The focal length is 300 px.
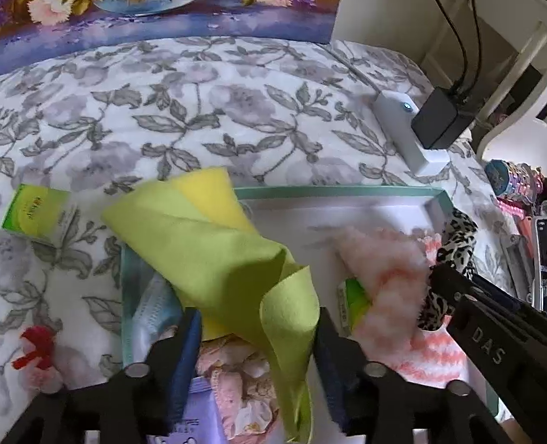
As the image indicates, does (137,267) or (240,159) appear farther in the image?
(240,159)

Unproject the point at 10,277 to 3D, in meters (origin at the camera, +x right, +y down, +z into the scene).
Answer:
(-0.228, 0.045, 0.177)

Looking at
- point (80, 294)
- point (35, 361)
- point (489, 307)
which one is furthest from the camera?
point (80, 294)

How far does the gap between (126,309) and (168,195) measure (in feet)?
0.26

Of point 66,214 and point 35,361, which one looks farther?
point 66,214

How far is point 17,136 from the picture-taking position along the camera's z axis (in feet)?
0.78

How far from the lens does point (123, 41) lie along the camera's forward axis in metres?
0.35

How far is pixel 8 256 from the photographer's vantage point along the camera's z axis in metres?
0.18

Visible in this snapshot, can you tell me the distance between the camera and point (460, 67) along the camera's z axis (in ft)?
1.66

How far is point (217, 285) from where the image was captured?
143 millimetres

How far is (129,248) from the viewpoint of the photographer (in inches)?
7.25

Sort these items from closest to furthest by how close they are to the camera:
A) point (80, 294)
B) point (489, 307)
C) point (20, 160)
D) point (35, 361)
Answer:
point (489, 307) → point (35, 361) → point (80, 294) → point (20, 160)

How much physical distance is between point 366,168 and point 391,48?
1.239ft

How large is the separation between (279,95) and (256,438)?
33.4 cm

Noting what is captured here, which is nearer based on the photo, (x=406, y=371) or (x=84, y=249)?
(x=406, y=371)

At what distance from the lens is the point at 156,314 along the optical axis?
171 mm

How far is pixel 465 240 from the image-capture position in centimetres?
17.0

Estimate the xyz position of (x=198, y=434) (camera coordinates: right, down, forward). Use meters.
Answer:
(-0.040, 0.116, 0.127)

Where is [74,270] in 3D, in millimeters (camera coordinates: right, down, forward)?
(-159, 37, 195)

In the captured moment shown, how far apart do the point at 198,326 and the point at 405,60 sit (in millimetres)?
573

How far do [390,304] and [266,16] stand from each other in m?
0.42

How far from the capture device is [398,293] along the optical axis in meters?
0.17

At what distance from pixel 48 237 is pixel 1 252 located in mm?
75
